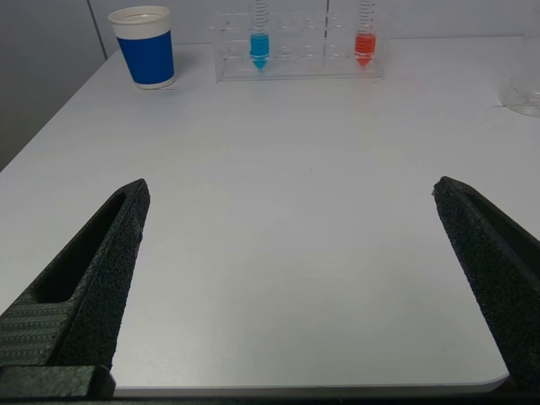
Query: Which of the surface at [108, 127] or the surface at [62, 355] is the shorter distance from the camera? Tell me briefly.
Result: Closer: the surface at [62, 355]
Query: closer one? the surface at [476, 240] / the surface at [383, 241]
Tell me briefly.
Result: the surface at [476, 240]
Query: What's the distance to the surface at [345, 246] from the camera position? Answer in a sentence.
Result: The camera is 285 mm from the surface at [345, 246].
Query: what depth is the surface at [104, 292] at
Tell me briefly.
Result: Somewhere near 85 mm.
Query: Give me the range from the camera to the surface at [91, 69]. Answer in a sentence.
Result: The camera is 706 mm from the surface at [91, 69].
